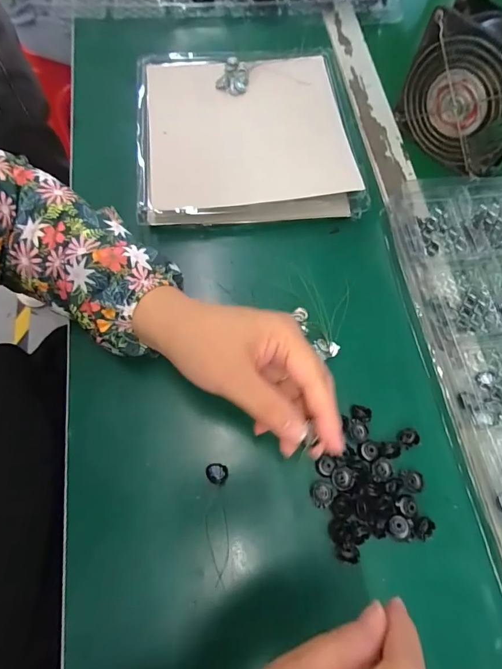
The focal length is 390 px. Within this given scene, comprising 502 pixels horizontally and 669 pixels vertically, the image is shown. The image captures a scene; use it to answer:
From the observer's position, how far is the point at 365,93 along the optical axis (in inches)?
17.18

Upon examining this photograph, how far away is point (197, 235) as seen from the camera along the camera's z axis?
36.5 cm

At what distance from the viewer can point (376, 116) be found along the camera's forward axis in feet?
1.38

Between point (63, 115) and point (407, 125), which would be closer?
point (407, 125)

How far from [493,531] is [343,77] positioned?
18.52 inches

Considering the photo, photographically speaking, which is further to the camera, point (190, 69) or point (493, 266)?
point (190, 69)

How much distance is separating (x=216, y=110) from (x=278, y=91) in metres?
0.07

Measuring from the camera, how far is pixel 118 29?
45.3cm

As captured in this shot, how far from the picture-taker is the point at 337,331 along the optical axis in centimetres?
32.4

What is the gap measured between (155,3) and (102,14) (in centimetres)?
6.4

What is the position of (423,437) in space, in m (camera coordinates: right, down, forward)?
(0.135, 0.081, 0.303)

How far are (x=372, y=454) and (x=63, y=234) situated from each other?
0.28 meters

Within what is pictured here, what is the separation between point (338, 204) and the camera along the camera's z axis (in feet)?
1.13

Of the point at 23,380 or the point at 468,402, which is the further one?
the point at 23,380

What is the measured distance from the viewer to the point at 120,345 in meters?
0.26

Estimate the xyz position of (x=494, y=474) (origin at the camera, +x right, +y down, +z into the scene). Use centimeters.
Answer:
(18.0, 10.3, 28.6)

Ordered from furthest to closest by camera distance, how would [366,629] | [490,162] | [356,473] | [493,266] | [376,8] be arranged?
[376,8], [490,162], [493,266], [356,473], [366,629]

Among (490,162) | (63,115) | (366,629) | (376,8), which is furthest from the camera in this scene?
(63,115)

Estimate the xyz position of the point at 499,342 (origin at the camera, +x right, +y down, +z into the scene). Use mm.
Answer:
(202, 6, 313)

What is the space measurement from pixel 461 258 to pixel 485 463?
0.554 feet

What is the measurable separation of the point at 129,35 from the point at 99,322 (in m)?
0.41

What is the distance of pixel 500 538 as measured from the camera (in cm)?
27.8

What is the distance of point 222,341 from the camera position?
0.22 metres
